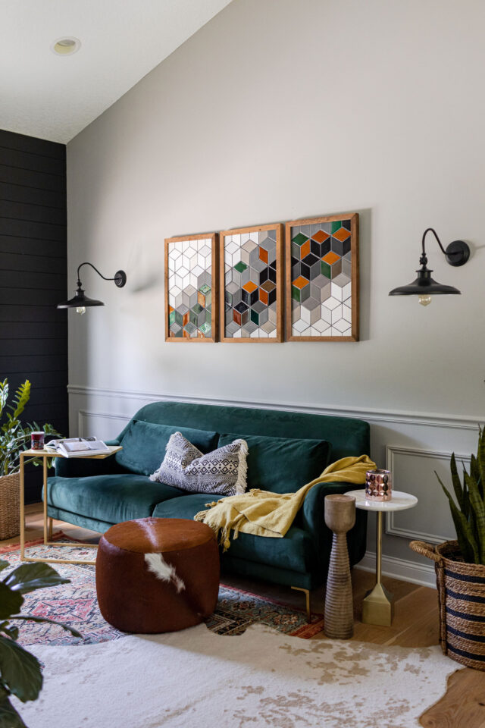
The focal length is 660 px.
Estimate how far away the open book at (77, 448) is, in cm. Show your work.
Edge pixels: (45, 449), (107, 445)
Actual size: about 36.4 cm
Size in the image = sqrt((107 - 45)^2 + (449 - 445)^2) = 62 px
Distance from the camera = focal length * actual size / size in the image = 660 * 36.4 / 62 = 387.5 cm
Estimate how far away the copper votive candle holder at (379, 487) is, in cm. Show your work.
Edge pixels: (378, 469), (378, 501)
Actual size: about 14.7 cm
Size in the image = 501 - 469 = 32 px
Distance from the camera = focal length * actual size / size in the image = 660 * 14.7 / 32 = 303.2 cm
